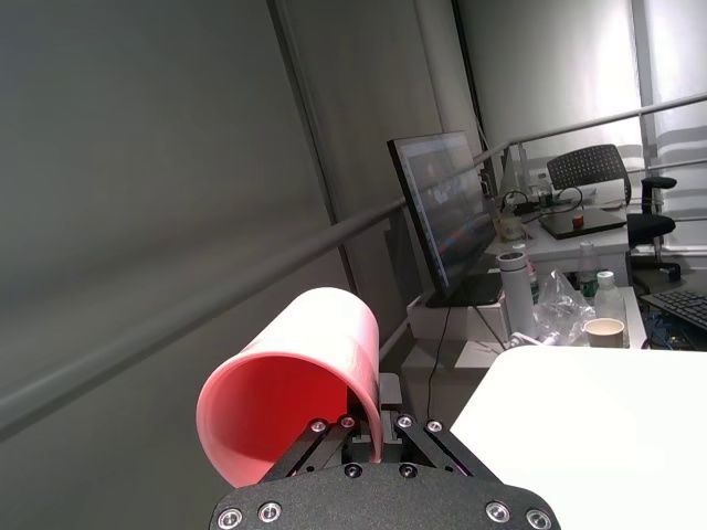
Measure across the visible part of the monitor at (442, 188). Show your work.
Actual size ≈ 36.6 cm
Edges: (425, 136), (469, 270)
Size in pixels = √((469 − 425)² + (270 − 136)²) = 141 px
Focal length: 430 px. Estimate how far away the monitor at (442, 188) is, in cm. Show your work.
Distance from the camera = focal length × actual size ÷ size in pixels = 430 × 36.6 ÷ 141 = 111.6 cm
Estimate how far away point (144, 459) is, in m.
0.737
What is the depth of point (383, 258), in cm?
161.5
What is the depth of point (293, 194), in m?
1.203
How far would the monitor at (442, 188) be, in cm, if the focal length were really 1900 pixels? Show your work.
Distance from the camera = focal length × actual size ÷ size in pixels = 1900 × 36.6 ÷ 141 = 493.2 cm
